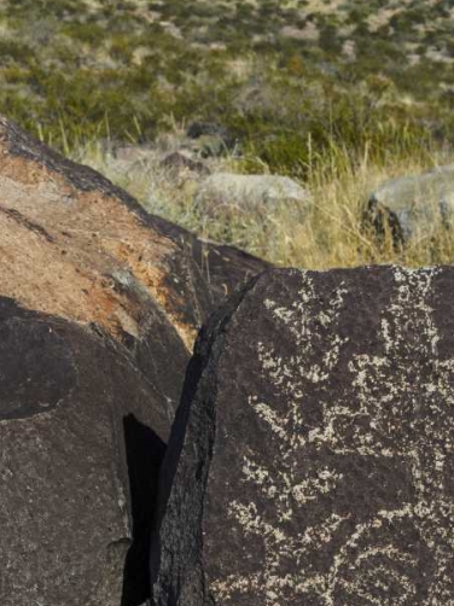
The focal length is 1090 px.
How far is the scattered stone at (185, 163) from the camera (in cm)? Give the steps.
Edges: (160, 166), (209, 166)
Actual size ≈ 36.1 cm
Size in the image = 209 − 160 = 49 px
Distance from the camera = focal length × actual size / size in the image = 1090 × 36.1 / 49 = 803.0 cm
